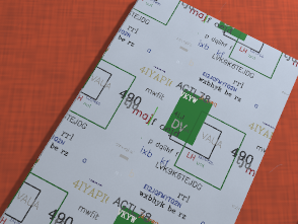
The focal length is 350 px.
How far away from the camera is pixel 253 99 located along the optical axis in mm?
222

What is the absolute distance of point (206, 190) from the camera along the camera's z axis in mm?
214

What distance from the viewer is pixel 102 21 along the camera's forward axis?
24.5cm

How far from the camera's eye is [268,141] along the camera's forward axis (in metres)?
0.218

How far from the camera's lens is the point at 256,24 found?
0.241m
